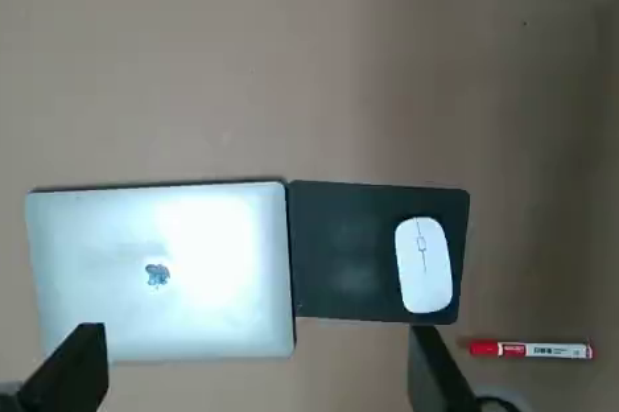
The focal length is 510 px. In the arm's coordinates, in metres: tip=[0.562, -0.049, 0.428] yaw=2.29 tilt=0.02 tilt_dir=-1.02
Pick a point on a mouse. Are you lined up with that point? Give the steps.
Mouse: pixel (423, 262)
Where the gripper would land: (294, 163)
Offset right in the picture ~ 0.143 m
Offset up in the picture ~ -0.108 m
Picture right, in the arm's axes = (cos(yaw), sin(yaw)) = (cos(2.29), sin(2.29)) = (-0.659, 0.752)
Picture up, in the arm's axes = (-sin(yaw), cos(yaw)) = (-0.752, -0.659)
Move = offset right * picture right + offset up * picture up = 0.143 * (-0.659, 0.752) + (-0.108) * (-0.752, -0.659) = (-0.013, 0.179) m
Goal = tip + move = (0.562, -0.049) + (-0.013, 0.179) = (0.549, 0.130) m
Distance to move = sqrt((-0.013)**2 + 0.179**2) = 0.179 m
Lined up (within 0.02 m)? 0.179 >= 0.02, so no
